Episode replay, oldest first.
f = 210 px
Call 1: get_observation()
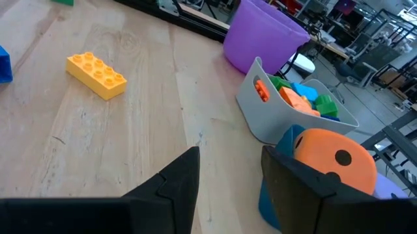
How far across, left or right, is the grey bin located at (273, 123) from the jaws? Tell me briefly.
Should be 8.3 cm right.
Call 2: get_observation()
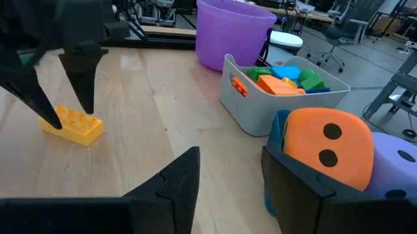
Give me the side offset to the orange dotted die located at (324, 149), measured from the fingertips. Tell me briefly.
Looks like 10.0 cm right.
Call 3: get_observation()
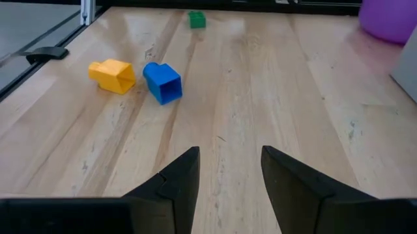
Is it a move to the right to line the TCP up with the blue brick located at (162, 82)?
no
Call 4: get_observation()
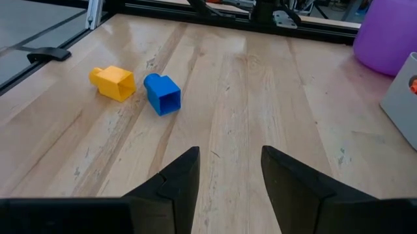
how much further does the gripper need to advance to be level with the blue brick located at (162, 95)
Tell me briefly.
Looks like 15.1 cm.
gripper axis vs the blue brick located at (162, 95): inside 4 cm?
no
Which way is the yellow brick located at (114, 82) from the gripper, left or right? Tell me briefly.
The yellow brick located at (114, 82)? left.
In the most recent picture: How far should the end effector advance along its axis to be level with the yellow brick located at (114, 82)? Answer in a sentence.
I'd say 16.8 cm.
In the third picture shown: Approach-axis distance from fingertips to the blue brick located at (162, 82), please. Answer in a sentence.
That'd be 15.3 cm.
